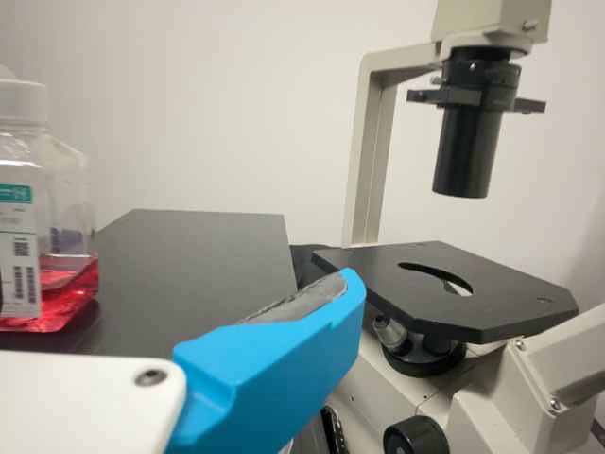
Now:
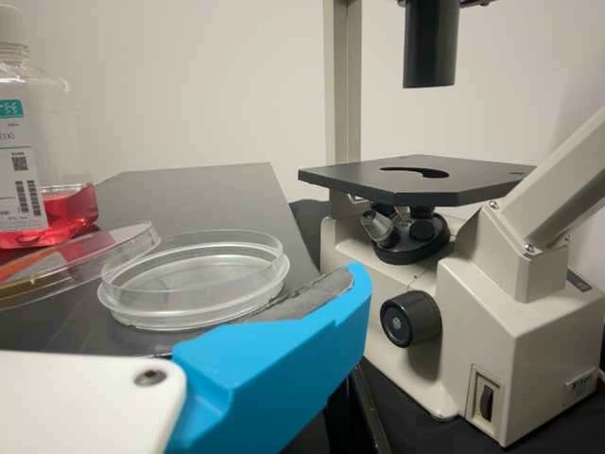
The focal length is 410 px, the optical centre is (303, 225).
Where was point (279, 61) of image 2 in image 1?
[279, 149]
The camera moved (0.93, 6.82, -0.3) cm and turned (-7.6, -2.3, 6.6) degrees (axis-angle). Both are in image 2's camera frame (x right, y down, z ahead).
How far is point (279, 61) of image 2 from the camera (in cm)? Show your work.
Same point in image 1: (279, 149)
Lens distortion: small
With the camera's turn undone = (279, 149) rotated by (7.6, 2.3, -6.6) degrees = (283, 94)
Disparity in y = 94 − 61 = 33 px
Pixels from centre = 94 − 225 = -131 px
Depth = (focal length × move down − pixels from centre × move ahead) / disparity = (410 × 6.82 − (-131) × (-0.3)) / 33 = (2796.2 − 39.3) / 33 = 2756.9 / 33 = 83.5 cm
